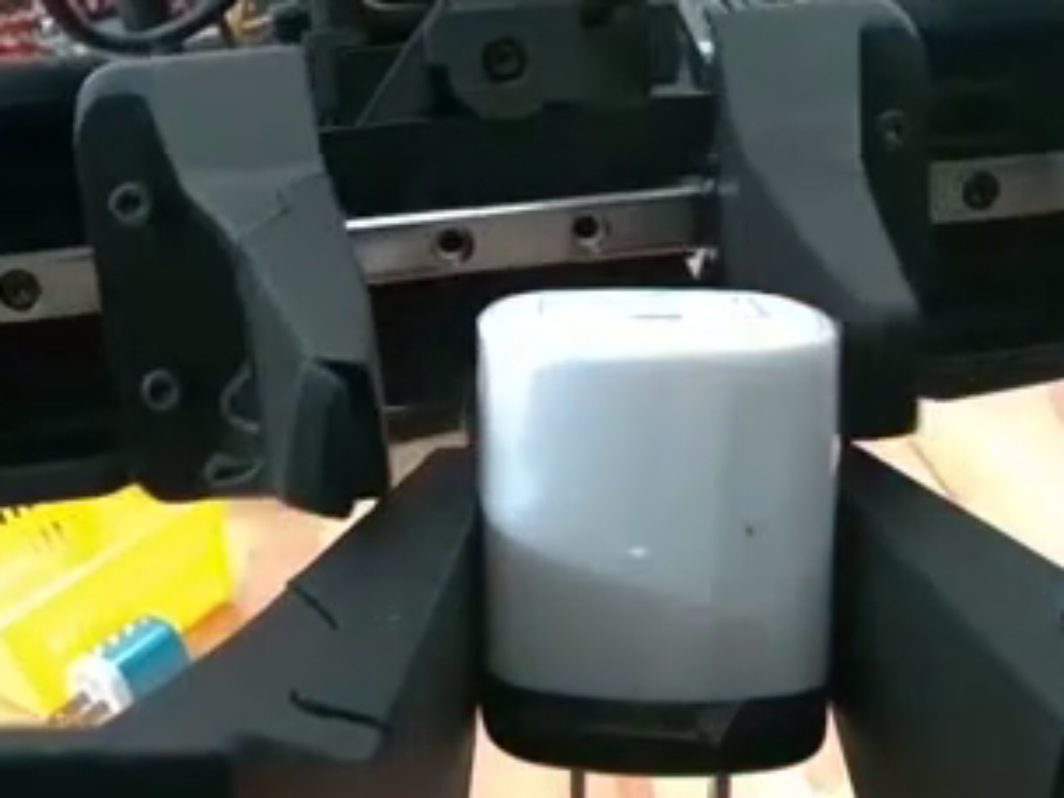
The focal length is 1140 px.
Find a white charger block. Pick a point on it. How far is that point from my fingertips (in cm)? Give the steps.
Where the fingertips would meet: pixel (657, 488), depth ≈ 11.0 cm
White charger block: pixel (656, 386), depth ≈ 8.3 cm
Forward = object depth − fingertip depth = 8.3 − 11.0 = -2.7 cm
Right of the fingertips ≈ -0.3 cm
Down from the fingertips ≈ -1.2 cm
Total distance = √(forward² + right² + down²) = √((-2.7)² + (-0.3)² + (-1.2)²) = 3.0 cm
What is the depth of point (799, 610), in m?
0.08
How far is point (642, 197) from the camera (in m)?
0.17
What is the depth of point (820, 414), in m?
0.09
